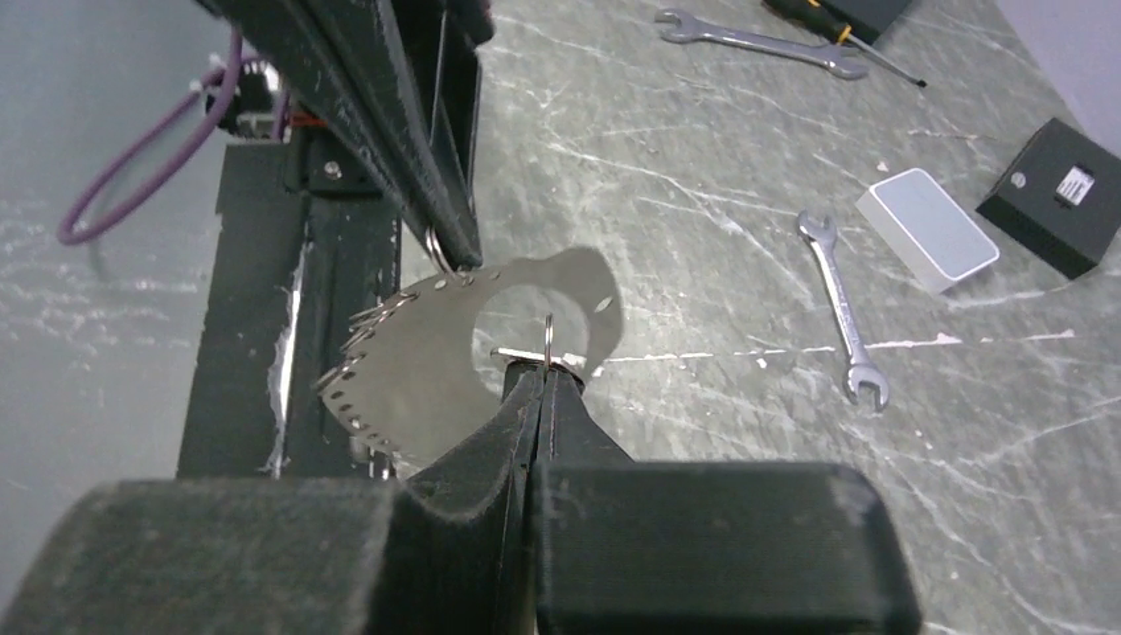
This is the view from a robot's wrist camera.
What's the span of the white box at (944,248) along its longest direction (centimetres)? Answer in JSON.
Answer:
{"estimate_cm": 10.3}
